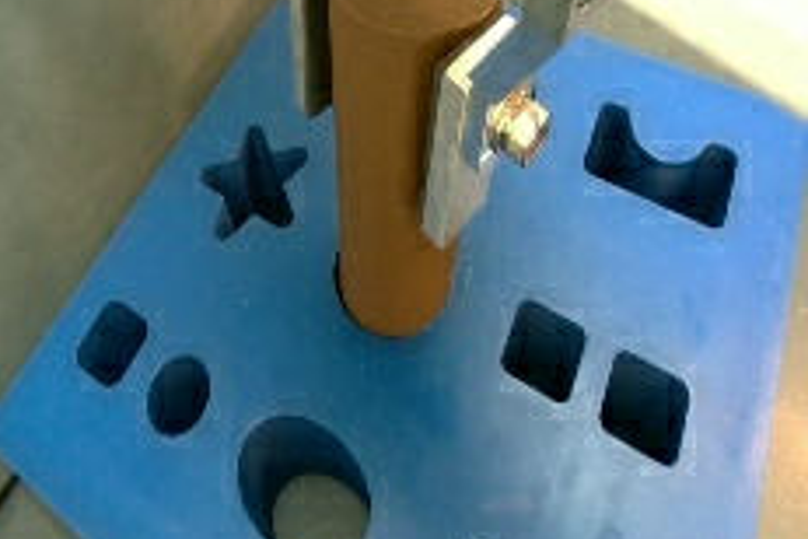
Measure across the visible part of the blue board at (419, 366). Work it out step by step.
True size ~ 24.4 cm
Edge pixels: (55, 326), (771, 406)
Size in pixels = sqrt((771 - 55)**2 + (406 - 326)**2) = 720 px
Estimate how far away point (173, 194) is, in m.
0.227
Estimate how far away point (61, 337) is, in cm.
20.4
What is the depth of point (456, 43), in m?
0.120
